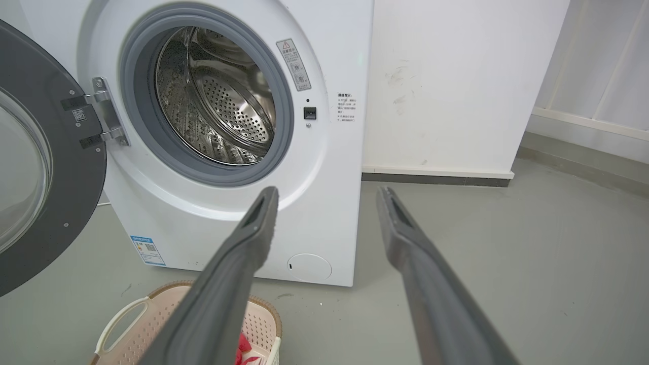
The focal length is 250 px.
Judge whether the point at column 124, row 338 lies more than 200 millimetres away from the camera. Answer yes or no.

yes

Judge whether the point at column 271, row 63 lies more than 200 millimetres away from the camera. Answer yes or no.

yes

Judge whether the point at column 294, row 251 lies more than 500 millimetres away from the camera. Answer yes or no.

yes

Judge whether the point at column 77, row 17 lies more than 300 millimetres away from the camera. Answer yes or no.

yes

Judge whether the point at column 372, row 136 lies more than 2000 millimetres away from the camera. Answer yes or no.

no

